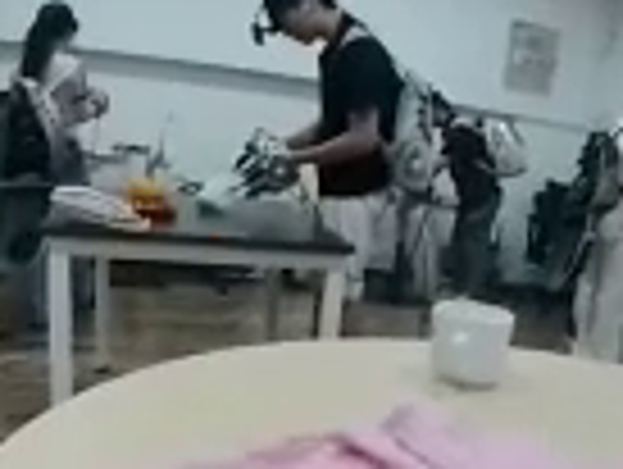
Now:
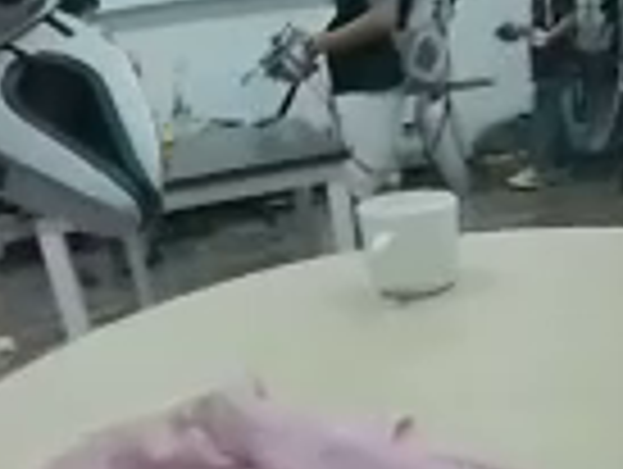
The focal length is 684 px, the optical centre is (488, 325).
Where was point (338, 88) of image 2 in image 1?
[322, 190]
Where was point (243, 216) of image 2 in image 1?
[197, 279]
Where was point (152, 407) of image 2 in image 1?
[273, 431]
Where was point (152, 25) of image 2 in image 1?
[152, 79]
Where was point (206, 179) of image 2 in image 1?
[219, 245]
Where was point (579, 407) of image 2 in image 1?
out of view
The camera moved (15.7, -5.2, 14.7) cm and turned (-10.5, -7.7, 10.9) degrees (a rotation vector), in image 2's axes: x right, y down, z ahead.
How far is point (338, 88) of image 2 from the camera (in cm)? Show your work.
Match in image 1: (322, 190)
Lens distortion: too large to triangulate
Depth ≈ 218.4 cm
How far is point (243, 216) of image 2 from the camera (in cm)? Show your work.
Match in image 1: (197, 279)
Lens distortion: too large to triangulate
Depth ≈ 440.0 cm
